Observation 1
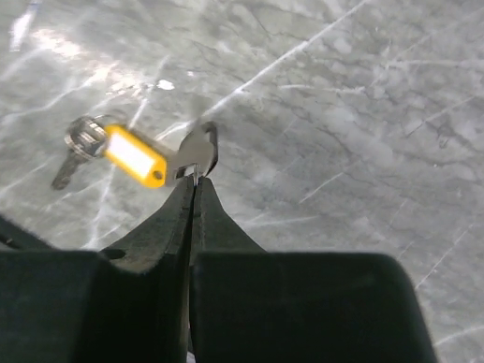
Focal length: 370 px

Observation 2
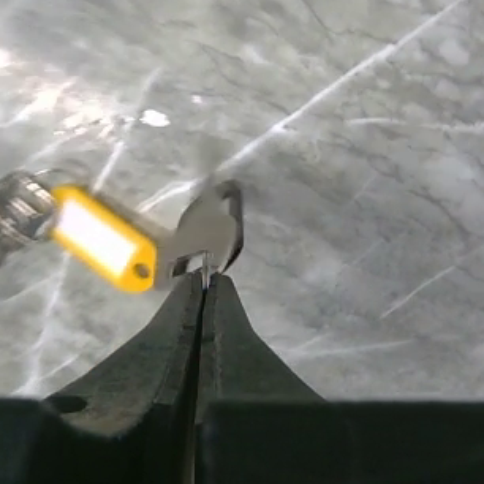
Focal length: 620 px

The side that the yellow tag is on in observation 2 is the left.
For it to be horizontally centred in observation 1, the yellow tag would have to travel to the right.
